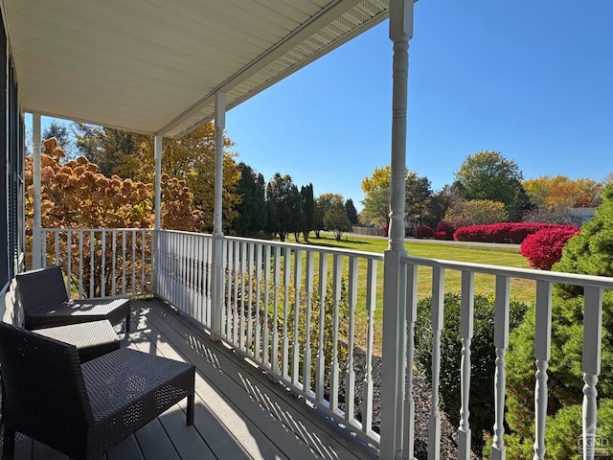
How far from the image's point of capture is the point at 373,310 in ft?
6.34

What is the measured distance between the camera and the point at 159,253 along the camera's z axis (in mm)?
5332

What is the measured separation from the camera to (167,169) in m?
12.3

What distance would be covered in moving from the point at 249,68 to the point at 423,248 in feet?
23.9

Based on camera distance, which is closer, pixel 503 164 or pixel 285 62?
pixel 285 62

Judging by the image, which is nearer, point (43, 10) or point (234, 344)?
point (43, 10)

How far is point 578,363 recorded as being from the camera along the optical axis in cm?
156

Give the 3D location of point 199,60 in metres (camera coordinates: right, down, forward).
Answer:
(-0.89, -1.42, 3.04)

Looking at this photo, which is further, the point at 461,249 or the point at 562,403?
the point at 461,249

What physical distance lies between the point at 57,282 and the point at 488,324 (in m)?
3.92

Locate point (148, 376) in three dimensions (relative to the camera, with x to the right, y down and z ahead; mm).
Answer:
(-815, 756, 1876)

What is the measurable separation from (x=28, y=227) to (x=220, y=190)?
3.83 meters

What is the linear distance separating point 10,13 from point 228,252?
2282mm

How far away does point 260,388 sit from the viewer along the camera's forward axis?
8.55 ft

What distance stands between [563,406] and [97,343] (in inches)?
108

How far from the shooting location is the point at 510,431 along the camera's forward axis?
274cm

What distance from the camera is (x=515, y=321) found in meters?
2.95

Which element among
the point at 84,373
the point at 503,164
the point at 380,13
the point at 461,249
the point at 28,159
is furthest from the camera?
the point at 503,164

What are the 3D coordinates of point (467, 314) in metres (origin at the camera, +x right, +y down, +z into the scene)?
(0.65, 0.34, 1.47)

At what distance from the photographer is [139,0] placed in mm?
2232

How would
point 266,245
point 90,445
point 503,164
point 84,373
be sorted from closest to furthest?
1. point 90,445
2. point 84,373
3. point 266,245
4. point 503,164

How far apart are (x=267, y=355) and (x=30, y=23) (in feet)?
9.64

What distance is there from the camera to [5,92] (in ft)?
8.28
